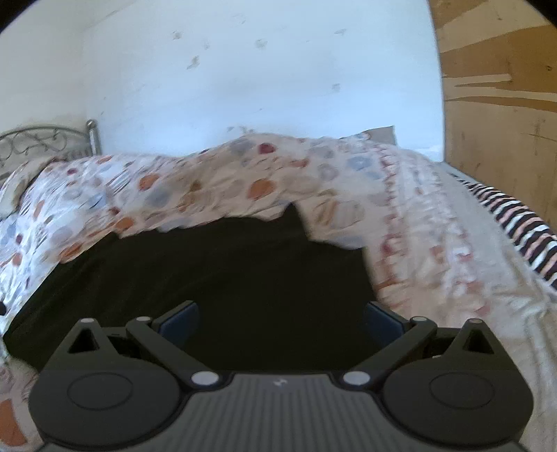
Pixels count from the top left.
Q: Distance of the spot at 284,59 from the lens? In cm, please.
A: 111.9 cm or so.
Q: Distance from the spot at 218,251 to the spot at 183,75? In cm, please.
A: Straight line: 141.7 cm.
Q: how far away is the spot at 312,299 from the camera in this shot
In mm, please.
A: I'd estimate 235 mm.
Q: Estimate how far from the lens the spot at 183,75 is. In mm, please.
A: Estimated at 1219 mm.
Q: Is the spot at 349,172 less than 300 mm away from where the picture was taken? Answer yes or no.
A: no
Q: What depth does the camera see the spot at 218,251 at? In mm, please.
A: Roughly 338 mm from the viewpoint.
